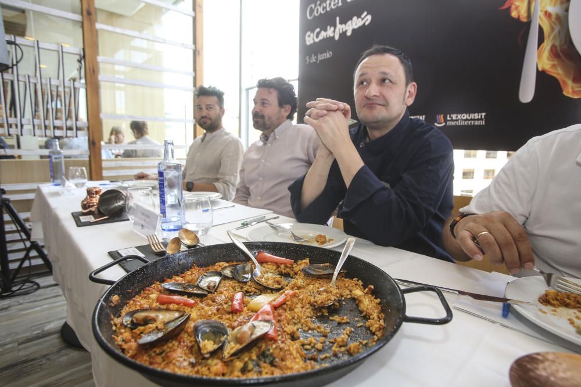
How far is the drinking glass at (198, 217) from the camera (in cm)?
119.9
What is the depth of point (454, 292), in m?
0.612
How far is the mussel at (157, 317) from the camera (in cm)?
53.6
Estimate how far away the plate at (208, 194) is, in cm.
190.8
